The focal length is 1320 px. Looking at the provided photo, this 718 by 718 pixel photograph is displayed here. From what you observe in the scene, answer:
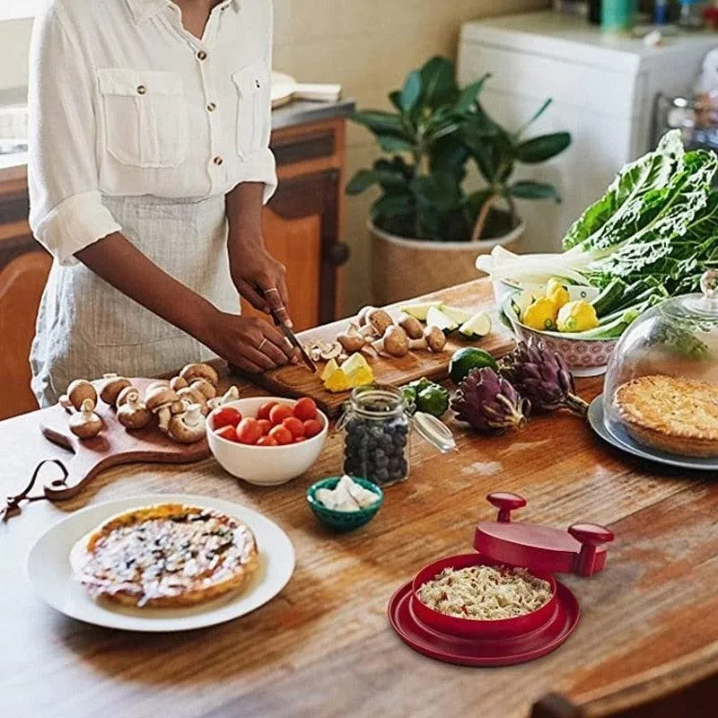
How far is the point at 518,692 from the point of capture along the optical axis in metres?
1.22

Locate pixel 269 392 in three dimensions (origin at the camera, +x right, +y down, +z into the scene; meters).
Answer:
(-0.12, 0.05, 1.83)

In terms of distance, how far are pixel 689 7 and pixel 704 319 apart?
2.38 metres

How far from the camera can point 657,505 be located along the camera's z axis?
1.58 m

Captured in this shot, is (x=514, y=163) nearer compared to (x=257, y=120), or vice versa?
(x=257, y=120)

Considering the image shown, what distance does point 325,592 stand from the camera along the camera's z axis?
1371 millimetres

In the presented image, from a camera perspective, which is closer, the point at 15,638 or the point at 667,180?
the point at 15,638

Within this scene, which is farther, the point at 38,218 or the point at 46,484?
the point at 38,218

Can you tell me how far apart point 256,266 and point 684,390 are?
716mm

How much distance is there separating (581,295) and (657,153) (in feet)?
1.08

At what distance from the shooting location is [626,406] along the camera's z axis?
1.73 meters

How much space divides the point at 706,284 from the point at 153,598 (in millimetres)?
865

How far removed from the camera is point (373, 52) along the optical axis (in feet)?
12.5

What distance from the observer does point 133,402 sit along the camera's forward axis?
1684 millimetres

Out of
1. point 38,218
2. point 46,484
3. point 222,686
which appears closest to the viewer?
point 222,686

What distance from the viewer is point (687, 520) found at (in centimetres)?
154

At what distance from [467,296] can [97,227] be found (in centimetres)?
64

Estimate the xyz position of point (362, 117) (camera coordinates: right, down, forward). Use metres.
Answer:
(0.01, -0.65, 3.53)

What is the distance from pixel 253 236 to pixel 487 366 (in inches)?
20.7

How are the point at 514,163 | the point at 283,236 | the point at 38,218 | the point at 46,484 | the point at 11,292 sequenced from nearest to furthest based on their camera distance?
the point at 46,484, the point at 38,218, the point at 11,292, the point at 283,236, the point at 514,163

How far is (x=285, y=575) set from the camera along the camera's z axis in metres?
1.37

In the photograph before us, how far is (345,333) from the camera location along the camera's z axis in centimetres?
196

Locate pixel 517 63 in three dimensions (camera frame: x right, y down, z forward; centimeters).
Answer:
(45, -85, 378)
